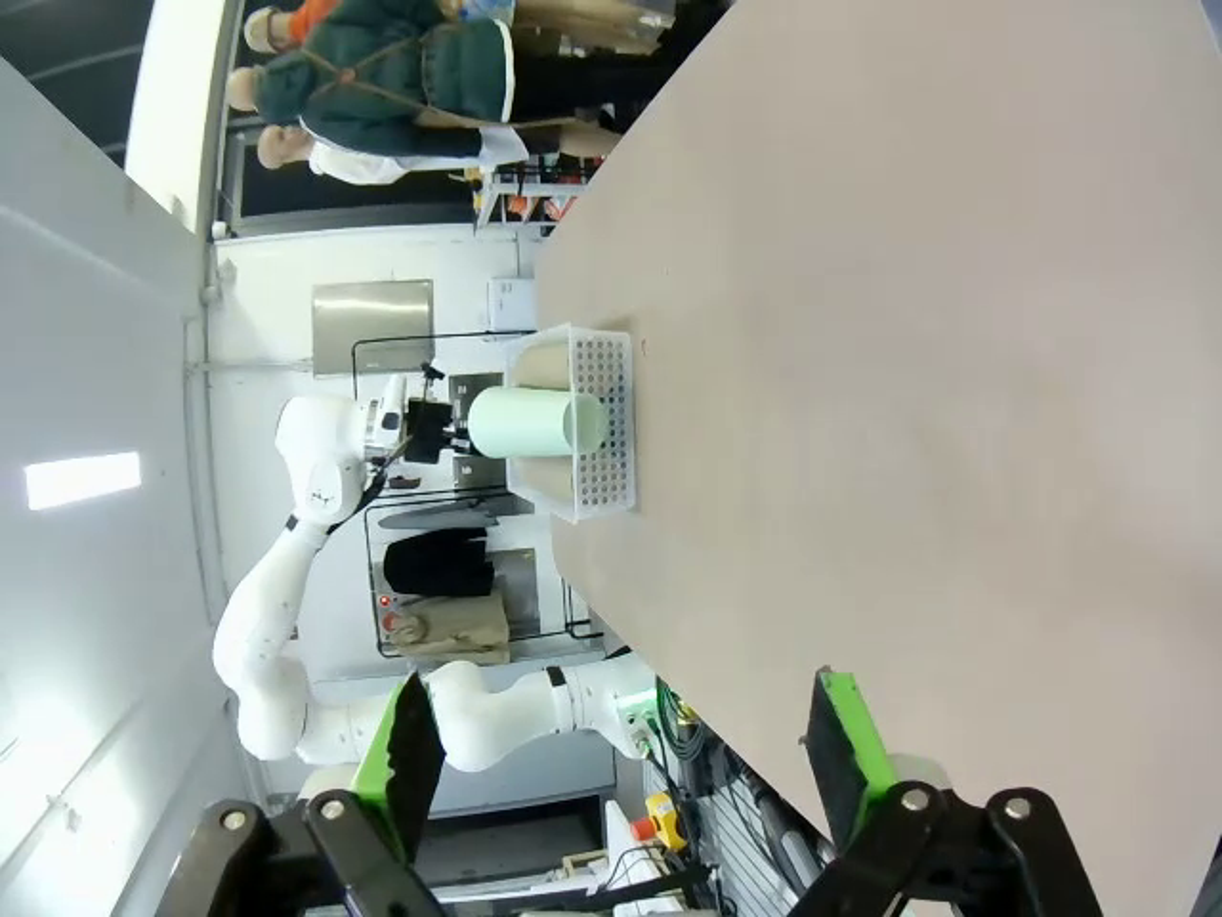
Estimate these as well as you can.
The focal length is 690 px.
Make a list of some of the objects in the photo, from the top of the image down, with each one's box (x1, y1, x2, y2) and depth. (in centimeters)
- mannequin: [227, 0, 676, 159]; 167.0 cm
- mannequin: [258, 126, 529, 185]; 210.3 cm
- white plastic basket: [506, 325, 636, 523]; 75.0 cm
- metal clothes rack: [351, 331, 603, 659]; 445.6 cm
- light green cylinder: [468, 386, 609, 458]; 74.8 cm

